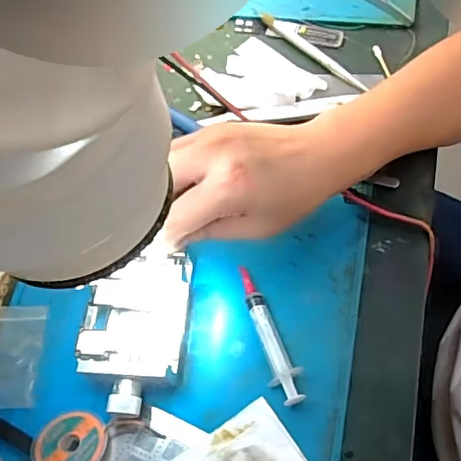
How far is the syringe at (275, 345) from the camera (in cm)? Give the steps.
Opposite edges: (245, 267), (286, 406)
Actual span ≈ 9.8 cm
Apparent span = √((286 - 245)² + (406 - 267)²) = 145 px
Focal length ≈ 520 px
Depth = focal length × actual span / apparent span = 520 × 9.8 / 145 = 35.1 cm
